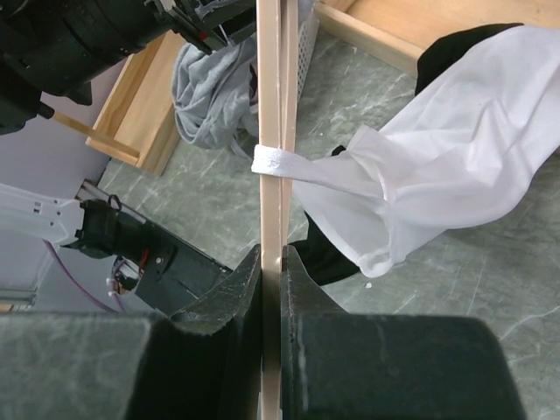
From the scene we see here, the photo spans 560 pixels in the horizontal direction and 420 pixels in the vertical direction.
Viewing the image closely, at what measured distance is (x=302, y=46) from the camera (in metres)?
0.537

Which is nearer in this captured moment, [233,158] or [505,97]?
[505,97]

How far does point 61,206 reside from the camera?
1.682ft

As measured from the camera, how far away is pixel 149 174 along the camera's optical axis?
2.392 ft

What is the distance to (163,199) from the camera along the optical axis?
0.684 m

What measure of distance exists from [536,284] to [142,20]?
0.435 metres

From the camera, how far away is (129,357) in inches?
1.23

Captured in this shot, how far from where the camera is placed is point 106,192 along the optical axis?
2.582ft

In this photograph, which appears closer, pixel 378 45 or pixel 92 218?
pixel 378 45

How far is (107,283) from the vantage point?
0.683 m

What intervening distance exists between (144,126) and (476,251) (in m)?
0.706

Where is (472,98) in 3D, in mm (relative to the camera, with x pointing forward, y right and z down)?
(365, 200, -117)

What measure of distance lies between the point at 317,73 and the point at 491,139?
0.325 metres

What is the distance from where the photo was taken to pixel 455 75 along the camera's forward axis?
1.259 ft

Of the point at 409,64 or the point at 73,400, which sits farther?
the point at 409,64

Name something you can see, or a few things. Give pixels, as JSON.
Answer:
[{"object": "tan hanger", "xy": [269, 80]}]

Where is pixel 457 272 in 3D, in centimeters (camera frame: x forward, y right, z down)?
(40.0, 20.0, 7.6)

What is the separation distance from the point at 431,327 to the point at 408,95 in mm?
521
